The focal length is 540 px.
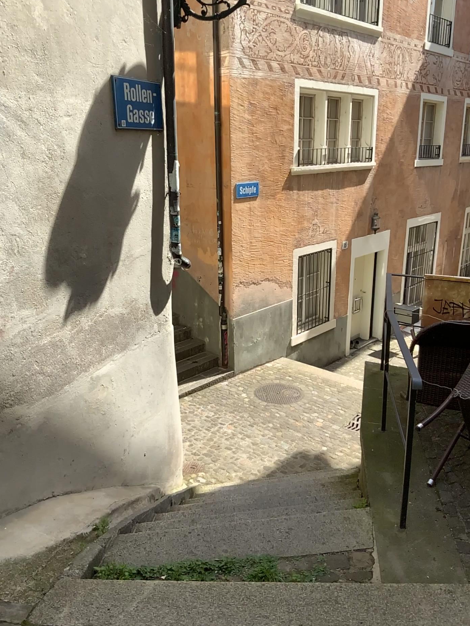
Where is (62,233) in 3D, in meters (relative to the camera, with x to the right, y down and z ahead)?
(-0.95, -0.44, 3.00)

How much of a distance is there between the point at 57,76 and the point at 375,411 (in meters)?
3.17

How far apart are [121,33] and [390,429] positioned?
3255 millimetres

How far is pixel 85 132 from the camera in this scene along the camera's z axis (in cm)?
306

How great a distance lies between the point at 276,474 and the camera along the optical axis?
4497 millimetres

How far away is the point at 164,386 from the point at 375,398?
1699 millimetres

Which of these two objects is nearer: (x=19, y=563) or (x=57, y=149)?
(x=19, y=563)

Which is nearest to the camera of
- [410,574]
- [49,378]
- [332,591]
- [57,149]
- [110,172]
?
[332,591]

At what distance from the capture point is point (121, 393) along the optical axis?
12.3 feet

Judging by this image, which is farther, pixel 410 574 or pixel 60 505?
pixel 60 505

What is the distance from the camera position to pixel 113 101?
324 centimetres

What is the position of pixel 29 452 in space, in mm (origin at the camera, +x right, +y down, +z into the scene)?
(-1150, 780, 3040)

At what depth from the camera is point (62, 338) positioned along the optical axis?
3.13 m

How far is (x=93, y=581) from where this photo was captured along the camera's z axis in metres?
2.43

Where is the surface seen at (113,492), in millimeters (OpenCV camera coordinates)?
(-797, 1181, 3557)

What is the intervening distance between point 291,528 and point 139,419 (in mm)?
1508

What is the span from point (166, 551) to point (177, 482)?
1702 millimetres

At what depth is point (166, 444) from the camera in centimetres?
436

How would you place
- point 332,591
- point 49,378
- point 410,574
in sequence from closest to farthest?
point 332,591
point 410,574
point 49,378

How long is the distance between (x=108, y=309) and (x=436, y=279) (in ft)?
9.33

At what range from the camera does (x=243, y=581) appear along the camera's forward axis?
97.0 inches

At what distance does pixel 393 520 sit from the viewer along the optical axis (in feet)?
9.85

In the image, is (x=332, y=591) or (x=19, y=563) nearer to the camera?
(x=332, y=591)
